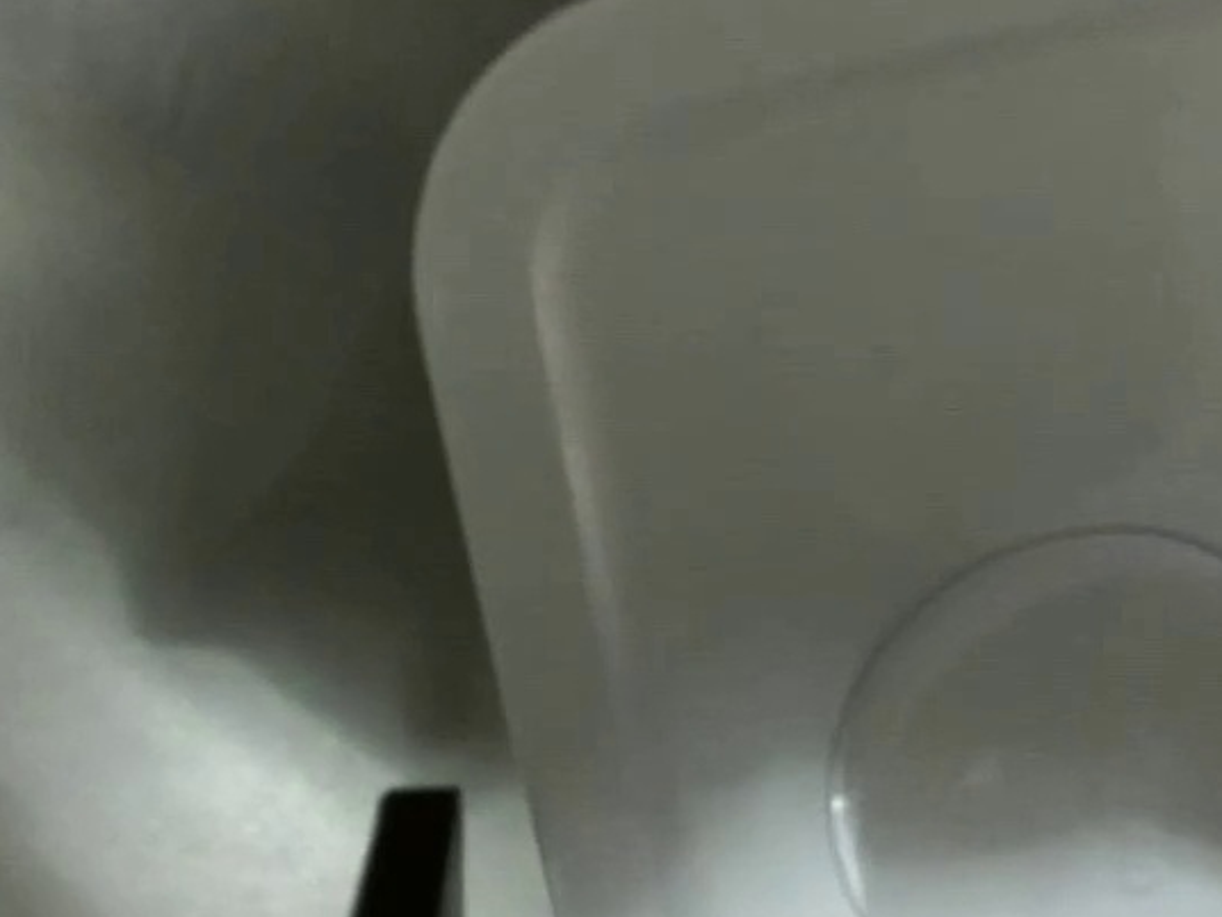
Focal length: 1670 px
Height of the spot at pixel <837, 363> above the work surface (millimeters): 16
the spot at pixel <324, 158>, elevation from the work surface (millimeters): 0
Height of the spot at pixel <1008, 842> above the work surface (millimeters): 39
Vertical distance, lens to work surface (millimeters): 177
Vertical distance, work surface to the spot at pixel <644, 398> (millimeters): 16
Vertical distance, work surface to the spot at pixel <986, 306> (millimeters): 15
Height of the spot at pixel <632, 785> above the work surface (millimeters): 20
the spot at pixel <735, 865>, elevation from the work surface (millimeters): 20
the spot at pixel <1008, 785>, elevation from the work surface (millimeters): 39
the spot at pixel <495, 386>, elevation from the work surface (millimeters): 17
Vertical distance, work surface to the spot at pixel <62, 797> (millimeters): 0
